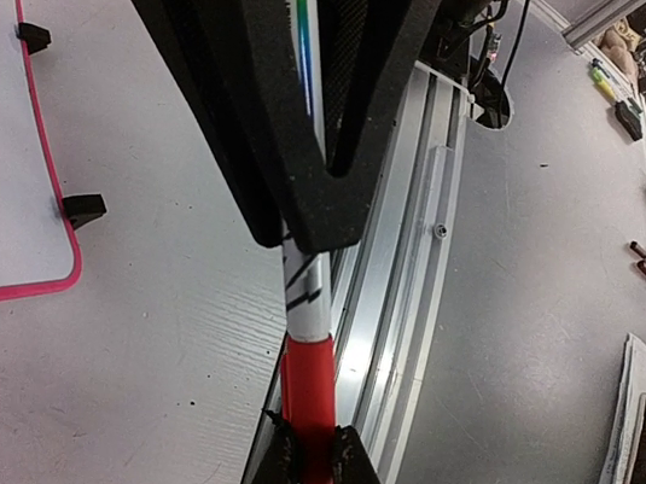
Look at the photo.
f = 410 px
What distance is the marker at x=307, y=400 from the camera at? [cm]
8.5
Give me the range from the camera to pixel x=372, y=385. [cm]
28.1
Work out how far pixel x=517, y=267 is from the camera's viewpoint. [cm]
36.3
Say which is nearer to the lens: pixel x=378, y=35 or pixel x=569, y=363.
pixel x=378, y=35
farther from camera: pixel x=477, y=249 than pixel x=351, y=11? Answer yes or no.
Yes.
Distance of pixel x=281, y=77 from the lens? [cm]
6.4
